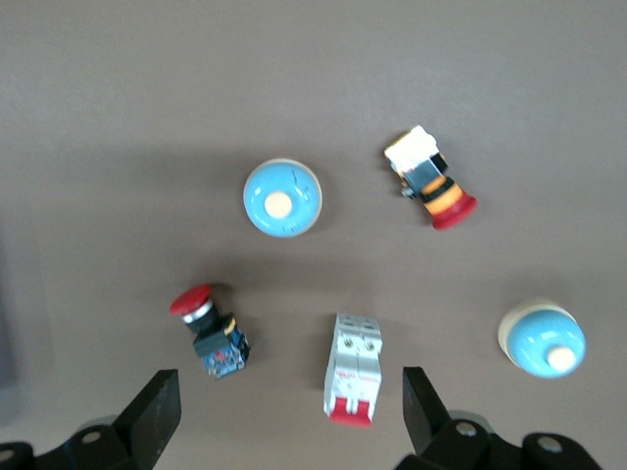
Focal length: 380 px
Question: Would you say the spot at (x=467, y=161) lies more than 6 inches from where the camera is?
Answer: yes

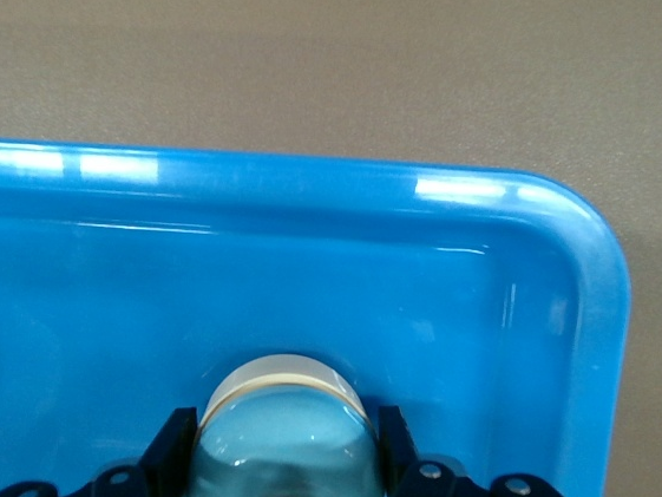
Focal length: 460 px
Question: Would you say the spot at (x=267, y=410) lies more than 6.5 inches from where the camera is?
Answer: no

